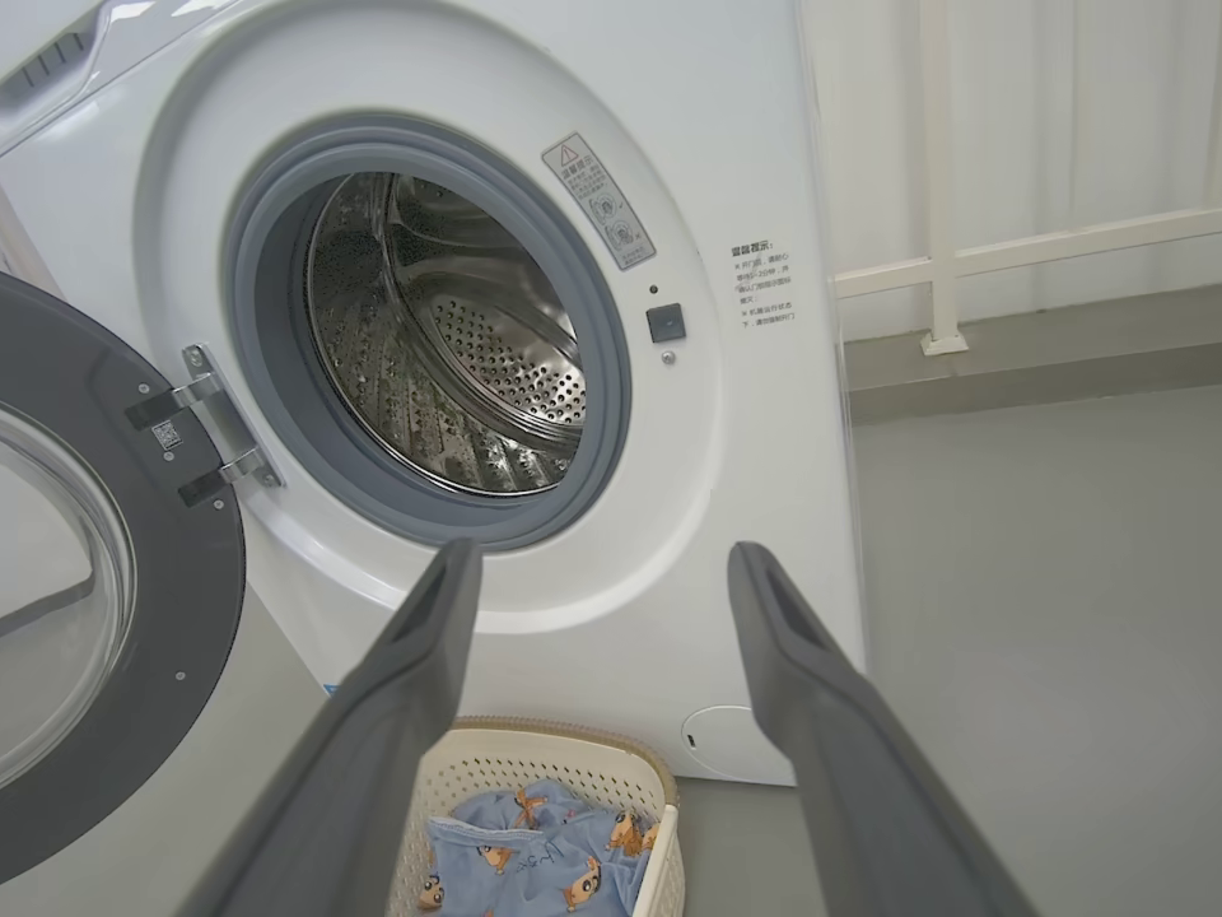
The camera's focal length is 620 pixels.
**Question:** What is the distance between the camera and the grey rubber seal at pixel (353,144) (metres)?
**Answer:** Estimated at 0.376 m.

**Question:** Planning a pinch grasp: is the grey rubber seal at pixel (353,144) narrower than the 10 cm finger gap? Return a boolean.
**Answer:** false

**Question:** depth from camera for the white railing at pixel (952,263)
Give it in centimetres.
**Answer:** 96.2 cm, roughly.

